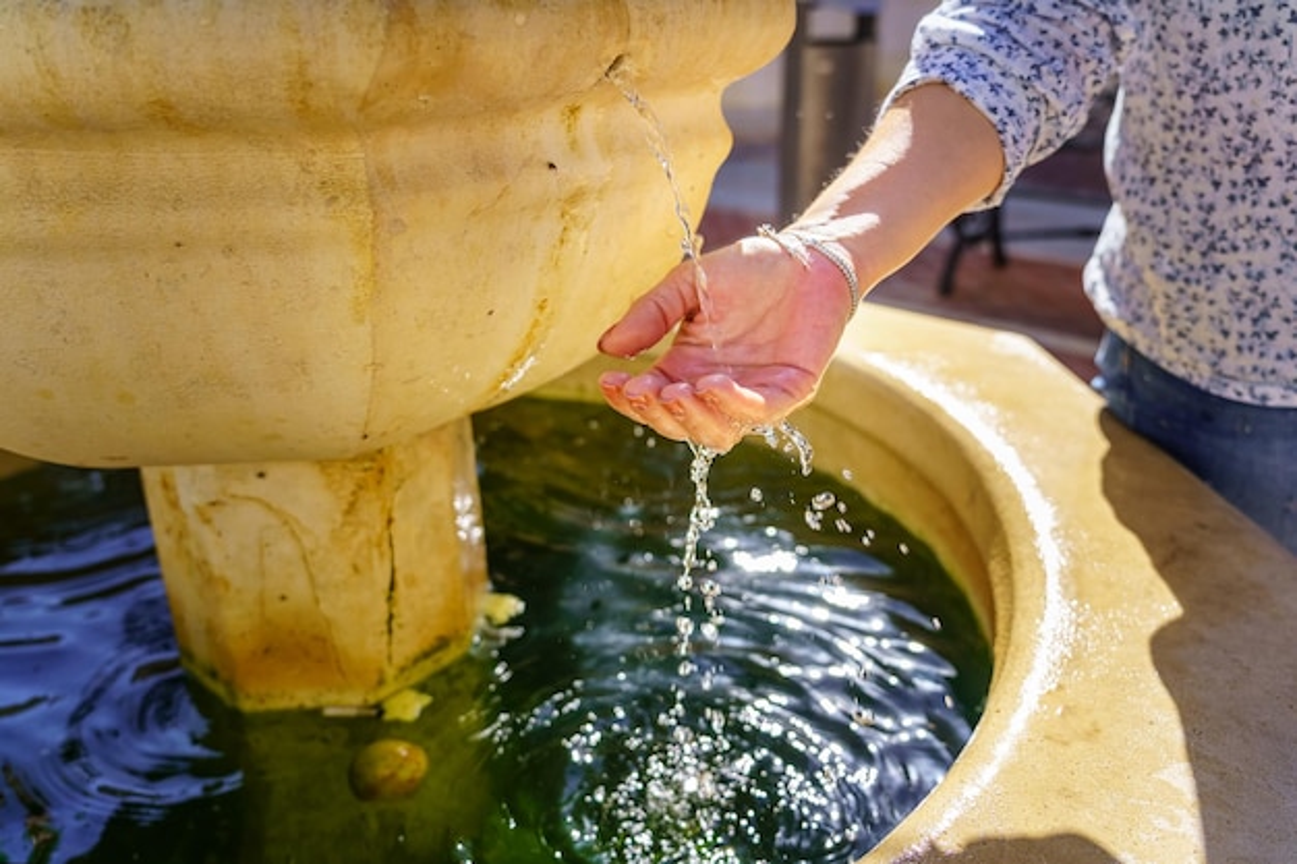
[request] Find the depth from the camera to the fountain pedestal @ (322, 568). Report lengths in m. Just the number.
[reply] 1.322
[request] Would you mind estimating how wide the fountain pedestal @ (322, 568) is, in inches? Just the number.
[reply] 8.6
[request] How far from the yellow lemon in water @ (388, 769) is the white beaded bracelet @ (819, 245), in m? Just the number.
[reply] 0.450
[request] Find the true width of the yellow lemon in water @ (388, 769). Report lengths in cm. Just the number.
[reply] 5.1
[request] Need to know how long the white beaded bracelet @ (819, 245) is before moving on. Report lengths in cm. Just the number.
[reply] 6.4
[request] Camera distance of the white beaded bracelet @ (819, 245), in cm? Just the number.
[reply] 111.0
